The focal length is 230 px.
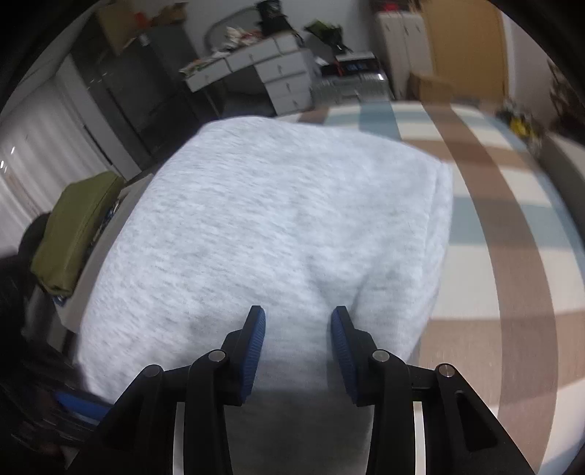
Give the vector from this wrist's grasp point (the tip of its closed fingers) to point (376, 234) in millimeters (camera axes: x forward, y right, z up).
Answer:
(2, 47, 47)

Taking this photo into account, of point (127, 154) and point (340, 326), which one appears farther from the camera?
point (127, 154)

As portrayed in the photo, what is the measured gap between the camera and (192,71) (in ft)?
4.100

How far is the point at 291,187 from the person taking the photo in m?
0.150

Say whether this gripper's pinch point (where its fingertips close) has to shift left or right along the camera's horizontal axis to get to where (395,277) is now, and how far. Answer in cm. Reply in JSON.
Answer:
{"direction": "right", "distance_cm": 5.1}

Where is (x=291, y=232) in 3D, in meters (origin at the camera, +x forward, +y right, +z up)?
(0.136, -0.004, 0.011)

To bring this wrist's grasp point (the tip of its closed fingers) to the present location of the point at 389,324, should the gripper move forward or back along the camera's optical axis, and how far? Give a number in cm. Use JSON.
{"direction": "back", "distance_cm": 3.0}

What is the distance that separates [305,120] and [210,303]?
15.23 inches

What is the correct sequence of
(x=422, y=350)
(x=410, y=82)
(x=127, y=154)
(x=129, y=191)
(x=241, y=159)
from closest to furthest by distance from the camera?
(x=422, y=350) < (x=241, y=159) < (x=129, y=191) < (x=410, y=82) < (x=127, y=154)

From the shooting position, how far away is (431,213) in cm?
13.0

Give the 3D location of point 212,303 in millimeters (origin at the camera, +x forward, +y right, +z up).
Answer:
(114, -46, -28)

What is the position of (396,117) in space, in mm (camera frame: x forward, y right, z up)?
(302, 165, 222)

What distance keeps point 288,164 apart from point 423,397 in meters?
0.164

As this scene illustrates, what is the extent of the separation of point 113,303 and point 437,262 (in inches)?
7.98

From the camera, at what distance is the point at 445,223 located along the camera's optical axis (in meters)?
0.128

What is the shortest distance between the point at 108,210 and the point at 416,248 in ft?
1.585

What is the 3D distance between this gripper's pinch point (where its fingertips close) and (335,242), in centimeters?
4.7

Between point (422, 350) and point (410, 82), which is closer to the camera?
point (422, 350)

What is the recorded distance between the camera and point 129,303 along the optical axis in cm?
10.7

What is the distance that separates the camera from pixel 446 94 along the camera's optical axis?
710 mm

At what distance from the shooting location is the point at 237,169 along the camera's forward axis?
0.153m

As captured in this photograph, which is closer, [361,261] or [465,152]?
[361,261]

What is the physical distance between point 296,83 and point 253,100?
19.50 inches

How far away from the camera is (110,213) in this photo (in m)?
0.322

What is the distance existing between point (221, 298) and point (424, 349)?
12.4cm

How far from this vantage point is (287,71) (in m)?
1.146

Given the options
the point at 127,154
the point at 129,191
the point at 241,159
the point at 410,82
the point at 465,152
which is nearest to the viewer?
the point at 241,159
